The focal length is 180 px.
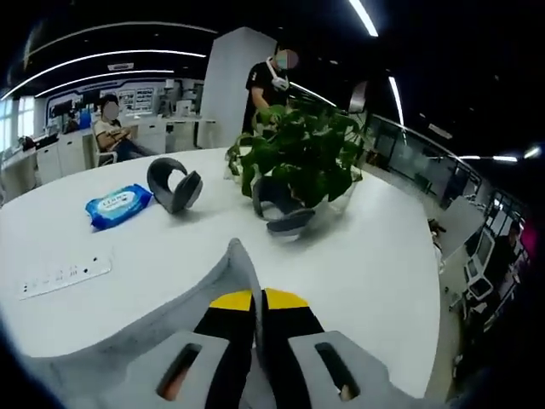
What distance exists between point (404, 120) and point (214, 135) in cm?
532.8

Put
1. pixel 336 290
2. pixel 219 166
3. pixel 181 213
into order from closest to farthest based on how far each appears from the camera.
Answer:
1. pixel 336 290
2. pixel 181 213
3. pixel 219 166

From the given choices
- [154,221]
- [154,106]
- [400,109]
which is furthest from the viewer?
[400,109]

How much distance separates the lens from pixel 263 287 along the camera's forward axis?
277mm

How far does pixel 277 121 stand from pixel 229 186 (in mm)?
252

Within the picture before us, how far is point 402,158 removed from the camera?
4520 mm

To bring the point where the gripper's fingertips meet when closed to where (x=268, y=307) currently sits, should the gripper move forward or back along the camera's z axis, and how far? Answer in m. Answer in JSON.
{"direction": "back", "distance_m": 0.041}

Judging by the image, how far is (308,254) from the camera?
36.8 cm

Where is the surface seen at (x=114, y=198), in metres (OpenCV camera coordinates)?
(-0.381, -0.021, 0.339)

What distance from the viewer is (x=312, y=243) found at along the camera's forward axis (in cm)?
40.3

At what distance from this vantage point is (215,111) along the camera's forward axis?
9.022ft

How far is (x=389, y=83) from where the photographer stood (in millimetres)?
2518

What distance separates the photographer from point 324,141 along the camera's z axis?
0.370 m

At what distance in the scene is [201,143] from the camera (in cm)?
344.0

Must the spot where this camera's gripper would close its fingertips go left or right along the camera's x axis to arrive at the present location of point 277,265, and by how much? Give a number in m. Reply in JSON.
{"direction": "right", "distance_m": 0.025}

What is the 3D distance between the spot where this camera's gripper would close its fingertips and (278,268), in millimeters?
206

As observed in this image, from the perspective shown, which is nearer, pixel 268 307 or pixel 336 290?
pixel 268 307

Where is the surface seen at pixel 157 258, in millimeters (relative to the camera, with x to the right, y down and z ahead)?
(-194, 92, 273)

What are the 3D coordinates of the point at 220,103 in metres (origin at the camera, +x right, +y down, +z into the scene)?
(-0.771, -1.773, 2.657)

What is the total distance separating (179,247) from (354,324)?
344 mm

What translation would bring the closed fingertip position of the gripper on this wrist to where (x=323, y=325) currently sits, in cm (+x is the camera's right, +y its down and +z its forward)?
(9.2, 13.1, 10.1)

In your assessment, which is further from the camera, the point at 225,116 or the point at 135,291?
the point at 225,116

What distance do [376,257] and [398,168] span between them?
6.167 metres

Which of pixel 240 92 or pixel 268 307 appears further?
pixel 240 92

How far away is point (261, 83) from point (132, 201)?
46.78 inches

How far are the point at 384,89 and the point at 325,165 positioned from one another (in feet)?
14.993

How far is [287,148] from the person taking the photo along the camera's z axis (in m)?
0.401
